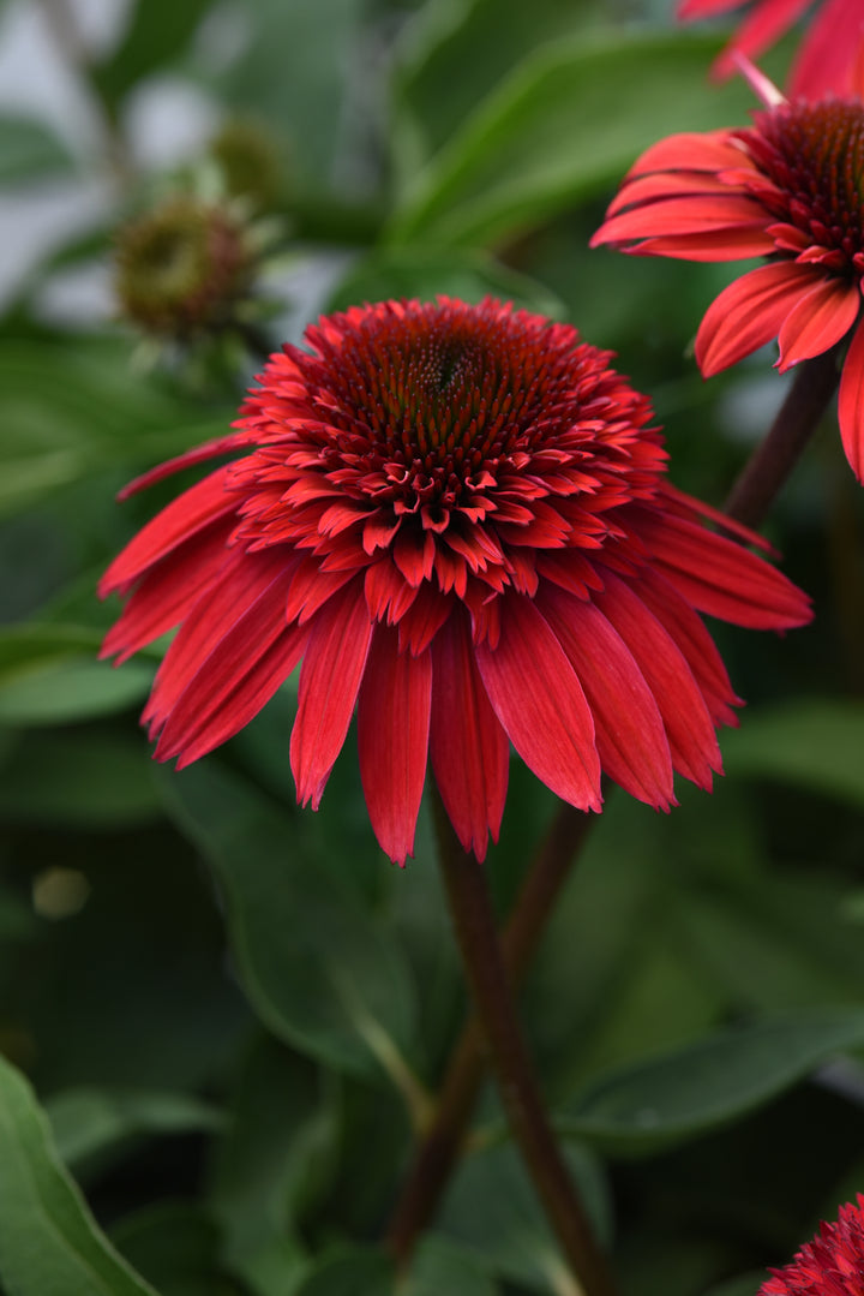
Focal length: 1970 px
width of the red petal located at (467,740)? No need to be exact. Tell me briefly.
Maybe 8 millimetres.

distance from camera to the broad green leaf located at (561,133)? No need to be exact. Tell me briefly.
Roughly 354 millimetres.

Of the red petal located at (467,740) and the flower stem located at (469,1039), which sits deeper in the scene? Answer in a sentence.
I think the flower stem.

